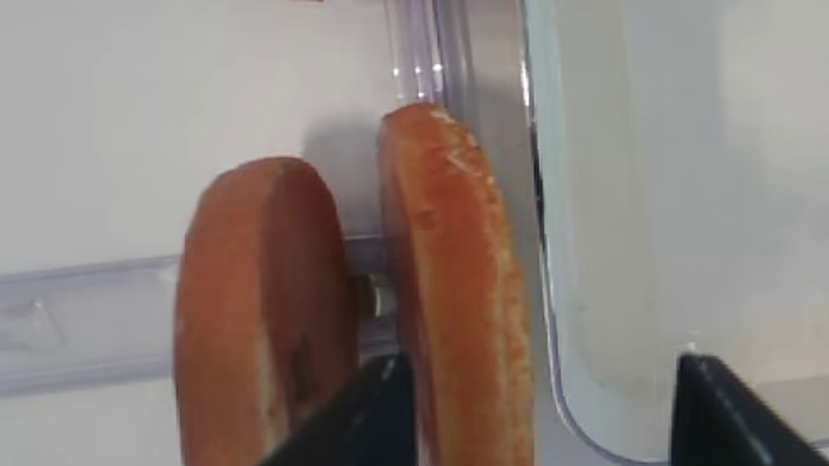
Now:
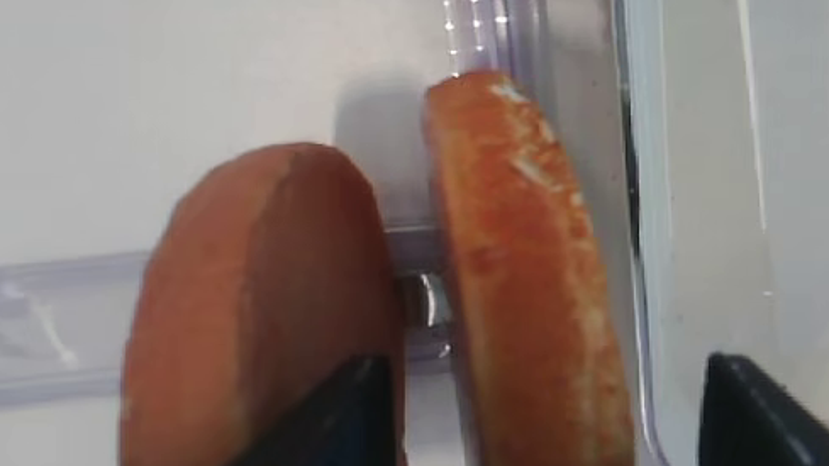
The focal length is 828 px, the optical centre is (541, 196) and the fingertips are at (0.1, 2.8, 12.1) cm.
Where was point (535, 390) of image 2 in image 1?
[463, 301]
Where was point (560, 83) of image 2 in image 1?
[482, 120]
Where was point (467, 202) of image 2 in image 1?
[415, 183]
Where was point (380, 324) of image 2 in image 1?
[341, 309]
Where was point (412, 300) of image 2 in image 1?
[363, 295]
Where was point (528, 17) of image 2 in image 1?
[458, 71]
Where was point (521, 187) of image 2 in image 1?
[453, 173]
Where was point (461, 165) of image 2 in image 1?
[411, 160]
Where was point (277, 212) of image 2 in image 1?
[277, 198]
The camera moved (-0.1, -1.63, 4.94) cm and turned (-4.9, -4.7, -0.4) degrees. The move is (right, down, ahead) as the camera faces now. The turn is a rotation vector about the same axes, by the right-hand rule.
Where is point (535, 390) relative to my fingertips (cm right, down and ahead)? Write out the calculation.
In image 1: (463, 301)
Lens distortion: small
Without the rotation = (463, 301) rotated by (4.9, 4.7, 0.4) degrees = (531, 229)
Parallax in y = 229 − 390 = -161 px
Pixels from centre = 229 − 196 = 33 px
Depth = (focal length × move down − pixels from centre × move ahead) / parallax = (828 × (-1.63) − 33 × 4.94) / (-161) = (-1349.64 − 163.02) / (-161) = -1512.66 / (-161) = 9.4 cm
Right of the camera = (x − centre x) × depth / focal length = (535 − 541) × 9.4 / 828 = -0.1 cm
Down from the camera = (y − centre y) × depth / focal length = (390 − 196) × 9.4 / 828 = 2.2 cm
Offset = (right, down, depth) − fingertips = (-0.1, 2.2, 9.4) − (0.1, 2.8, 12.1) = (-0.2, -0.6, -2.7) cm
Would closing now pinch that exact spot? maybe
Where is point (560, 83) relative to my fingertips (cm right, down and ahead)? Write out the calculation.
In image 1: (482, 120)
Lens distortion: small
Without the rotation = (482, 120) rotated by (4.9, 4.7, 0.4) degrees = (551, 48)
Parallax in y = 48 − 83 = -35 px
Pixels from centre = 48 − 196 = -148 px
Depth = (focal length × move down − pixels from centre × move ahead) / parallax = (828 × (-1.63) − (-148) × 4.94) / (-35) = (-1349.64 − (-731.12)) / (-35) = -618.52 / (-35) = 17.7 cm
Right of the camera = (x − centre x) × depth / focal length = (560 − 541) × 17.7 / 828 = 0.4 cm
Down from the camera = (y − centre y) × depth / focal length = (83 − 196) × 17.7 / 828 = -2.4 cm
Offset = (right, down, depth) − fingertips = (0.4, -2.4, 17.7) − (0.1, 2.8, 12.1) = (0.3, -5.2, 5.6) cm
Would closing now pinch that exact spot? no
